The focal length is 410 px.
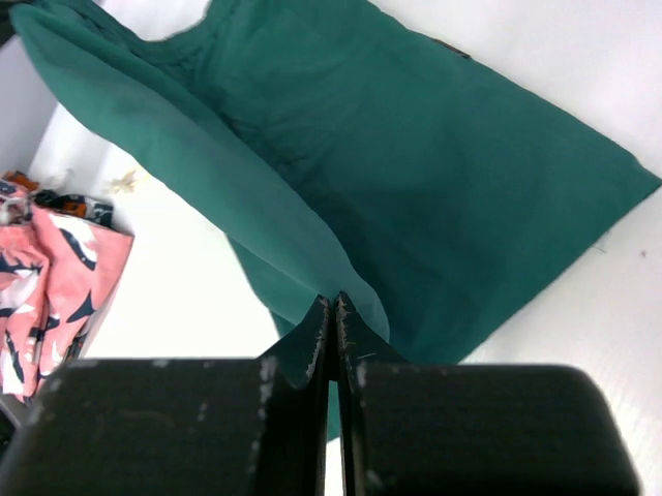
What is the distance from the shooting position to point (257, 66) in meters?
0.438

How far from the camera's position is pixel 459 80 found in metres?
0.391

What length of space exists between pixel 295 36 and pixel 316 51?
0.094 feet

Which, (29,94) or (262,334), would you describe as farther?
(29,94)

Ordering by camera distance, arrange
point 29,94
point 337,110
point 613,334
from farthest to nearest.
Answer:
point 29,94, point 337,110, point 613,334

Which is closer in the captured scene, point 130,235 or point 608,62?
point 608,62

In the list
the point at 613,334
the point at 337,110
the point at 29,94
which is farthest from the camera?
the point at 29,94

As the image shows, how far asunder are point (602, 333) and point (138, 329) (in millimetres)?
494

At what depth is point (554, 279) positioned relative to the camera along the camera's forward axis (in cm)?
33.1

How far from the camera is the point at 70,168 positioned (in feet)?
2.029

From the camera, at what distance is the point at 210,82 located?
17.52 inches

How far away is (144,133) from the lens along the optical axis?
0.962 ft

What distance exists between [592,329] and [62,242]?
600mm

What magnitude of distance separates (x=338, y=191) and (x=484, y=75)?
17.6 centimetres

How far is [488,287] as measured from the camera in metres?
0.358

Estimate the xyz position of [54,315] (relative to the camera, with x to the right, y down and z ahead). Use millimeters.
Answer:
(-364, 88, 519)

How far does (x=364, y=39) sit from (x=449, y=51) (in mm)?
88

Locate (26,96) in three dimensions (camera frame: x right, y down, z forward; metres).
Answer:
(-0.513, -0.250, 0.668)

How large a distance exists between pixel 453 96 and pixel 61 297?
52.7 cm

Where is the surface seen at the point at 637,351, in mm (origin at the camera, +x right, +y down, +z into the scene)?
(227, 79, 302)

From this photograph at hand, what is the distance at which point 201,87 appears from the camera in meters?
0.444

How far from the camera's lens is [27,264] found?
1.703 feet

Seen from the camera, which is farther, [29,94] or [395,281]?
[29,94]
